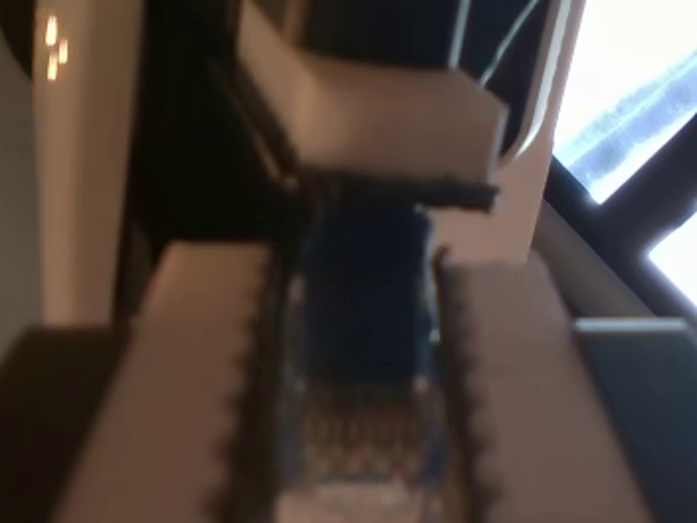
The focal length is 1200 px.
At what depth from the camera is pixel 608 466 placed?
8.6cm

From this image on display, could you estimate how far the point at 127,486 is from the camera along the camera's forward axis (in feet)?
0.28

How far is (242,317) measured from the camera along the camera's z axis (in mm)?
107

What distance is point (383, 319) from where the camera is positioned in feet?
0.39

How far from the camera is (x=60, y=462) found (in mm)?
86

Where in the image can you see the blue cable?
[359,308]

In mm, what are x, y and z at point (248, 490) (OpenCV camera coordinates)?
(-6, 15, 77)

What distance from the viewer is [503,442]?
0.09m

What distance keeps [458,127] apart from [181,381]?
4.7 centimetres

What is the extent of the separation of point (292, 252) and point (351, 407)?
0.03m

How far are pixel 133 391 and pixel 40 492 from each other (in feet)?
0.05

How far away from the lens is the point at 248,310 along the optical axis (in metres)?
0.11

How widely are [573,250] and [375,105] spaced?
228.7 cm

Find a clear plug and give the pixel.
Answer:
[351, 484]

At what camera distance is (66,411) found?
0.305 feet

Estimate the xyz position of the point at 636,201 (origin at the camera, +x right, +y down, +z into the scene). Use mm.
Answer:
(607, -127, 2532)
